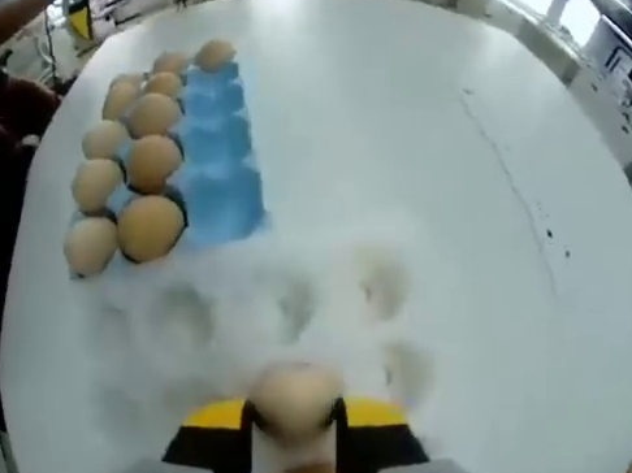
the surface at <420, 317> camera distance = 13.6 cm
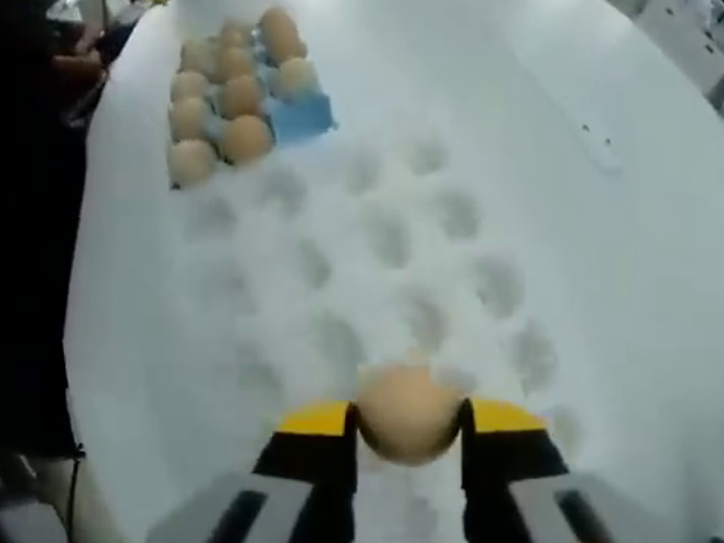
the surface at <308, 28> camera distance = 31.3 cm
